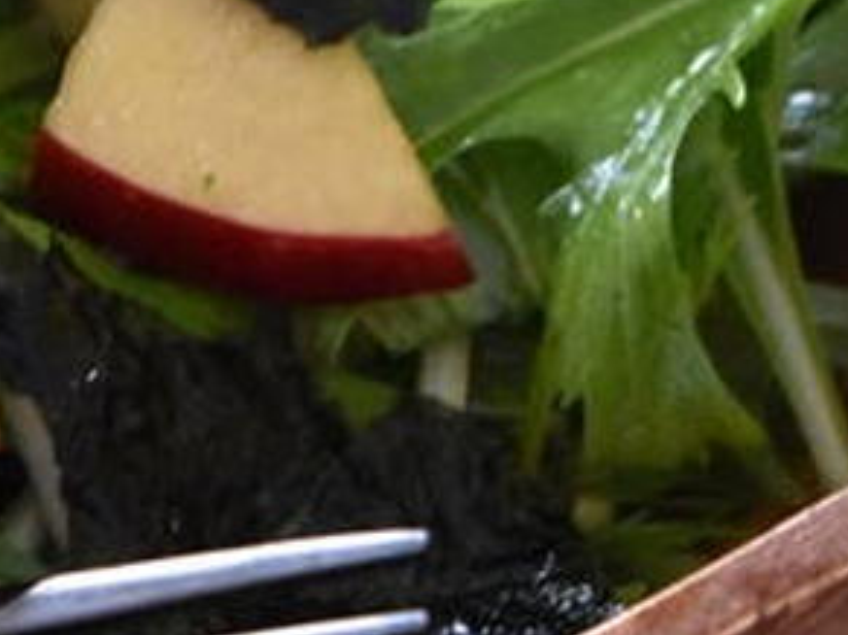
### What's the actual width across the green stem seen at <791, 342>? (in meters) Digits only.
0.005

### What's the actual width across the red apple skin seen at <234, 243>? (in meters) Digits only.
0.006

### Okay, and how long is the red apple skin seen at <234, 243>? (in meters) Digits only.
0.039

